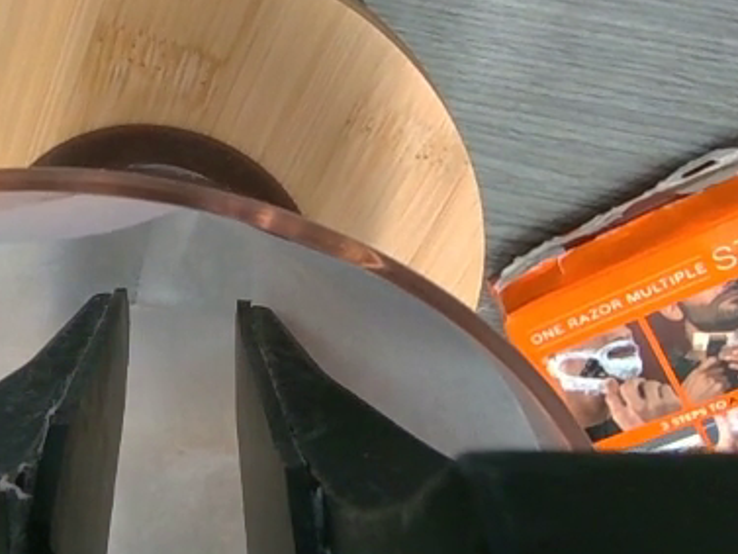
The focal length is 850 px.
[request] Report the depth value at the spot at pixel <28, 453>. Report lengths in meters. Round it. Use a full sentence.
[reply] The estimated depth of the spot at pixel <28, 453> from the camera is 0.08 m.
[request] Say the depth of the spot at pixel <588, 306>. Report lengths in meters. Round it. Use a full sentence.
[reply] Judging by eye, the spot at pixel <588, 306> is 0.27 m from the camera.
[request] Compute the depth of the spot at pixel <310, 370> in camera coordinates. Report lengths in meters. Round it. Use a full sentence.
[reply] From the lens, the spot at pixel <310, 370> is about 0.11 m away.
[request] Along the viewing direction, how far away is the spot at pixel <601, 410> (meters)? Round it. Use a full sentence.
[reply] The camera sees the spot at pixel <601, 410> at a depth of 0.29 m.
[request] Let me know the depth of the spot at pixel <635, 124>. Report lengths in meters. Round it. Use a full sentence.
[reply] The image puts the spot at pixel <635, 124> at a depth of 0.26 m.
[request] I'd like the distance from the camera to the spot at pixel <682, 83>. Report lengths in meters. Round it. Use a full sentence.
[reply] From the lens, the spot at pixel <682, 83> is about 0.26 m away.
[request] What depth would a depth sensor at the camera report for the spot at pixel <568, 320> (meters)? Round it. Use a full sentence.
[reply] The spot at pixel <568, 320> appears at a camera distance of 0.27 m.
